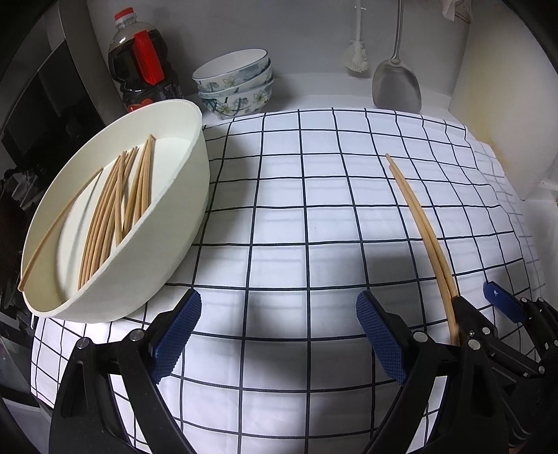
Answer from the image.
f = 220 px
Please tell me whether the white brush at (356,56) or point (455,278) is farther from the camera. The white brush at (356,56)
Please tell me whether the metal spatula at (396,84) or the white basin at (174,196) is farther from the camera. The metal spatula
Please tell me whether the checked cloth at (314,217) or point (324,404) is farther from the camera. The checked cloth at (314,217)
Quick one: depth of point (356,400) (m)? 0.109 m
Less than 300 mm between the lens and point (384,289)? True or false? True
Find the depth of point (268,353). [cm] 13.5 cm
